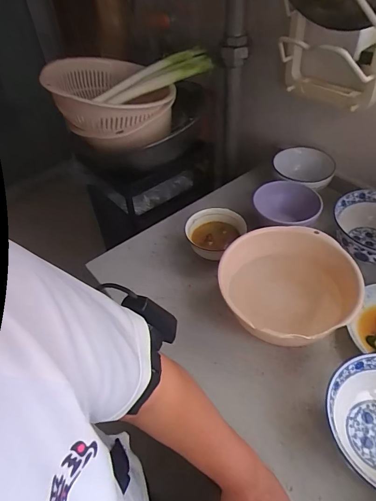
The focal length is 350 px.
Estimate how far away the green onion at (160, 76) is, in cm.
81.3
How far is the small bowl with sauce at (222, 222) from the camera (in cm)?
72.1
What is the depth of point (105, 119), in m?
0.71
